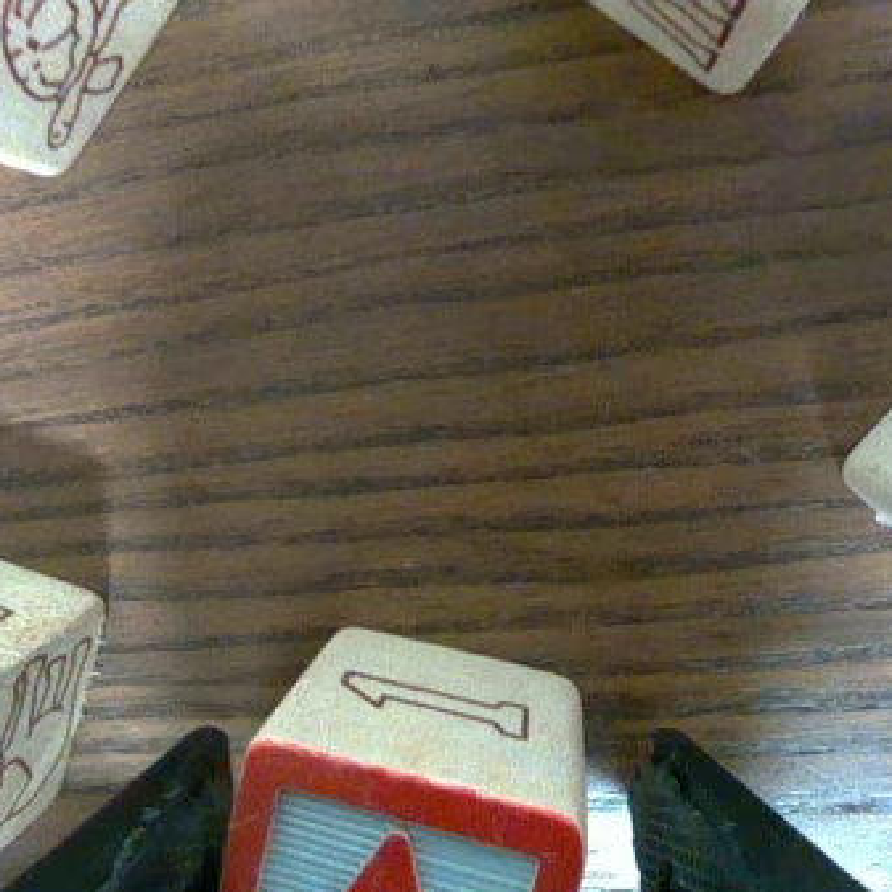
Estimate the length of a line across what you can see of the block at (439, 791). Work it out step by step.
Physical size ≈ 2.9 cm
Endpoints: (239, 791), (583, 791)
Size in the image = 583 - 239 = 344 px
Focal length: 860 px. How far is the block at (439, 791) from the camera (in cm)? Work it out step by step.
Distance from the camera = focal length × physical size / size in the image = 860 × 2.9 / 344 = 7.2 cm
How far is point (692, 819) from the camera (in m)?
0.074
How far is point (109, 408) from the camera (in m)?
0.100
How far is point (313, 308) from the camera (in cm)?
9.5
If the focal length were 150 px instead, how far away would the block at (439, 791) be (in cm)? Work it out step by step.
Distance from the camera = focal length × physical size / size in the image = 150 × 2.9 / 344 = 1.3 cm
